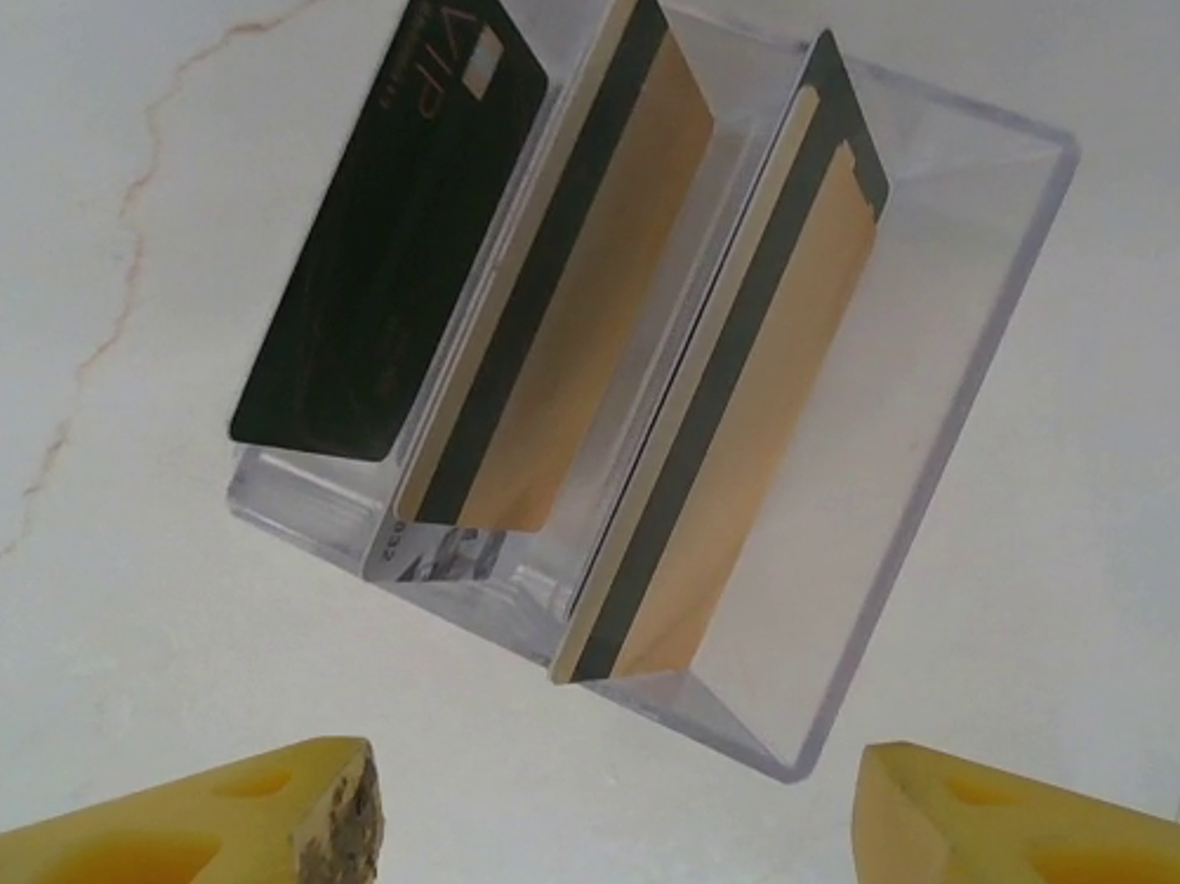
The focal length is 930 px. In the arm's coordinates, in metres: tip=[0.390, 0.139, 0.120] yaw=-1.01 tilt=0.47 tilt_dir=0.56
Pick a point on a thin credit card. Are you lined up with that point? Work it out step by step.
Thin credit card: pixel (425, 170)
Where the gripper would land: (616, 682)
Offset right in the picture ≈ -0.033 m
Offset up in the picture ≈ 0.082 m
Picture right, in the arm's axes = (cos(yaw), sin(yaw)) = (cos(-1.01), sin(-1.01)) = (0.532, -0.847)
Picture up, in the arm's axes = (-sin(yaw), cos(yaw)) = (0.847, 0.532)
Move = offset right × picture right + offset up × picture up = -0.033 × (0.532, -0.847) + 0.082 × (0.847, 0.532) = (0.052, 0.072) m
Target = tip + move = (0.390, 0.139) + (0.052, 0.072) = (0.442, 0.211) m
Distance to move = √(0.052² + 0.072²) = 0.089 m
Lined up (within 0.02 m)? 0.089 ≥ 0.02, so no
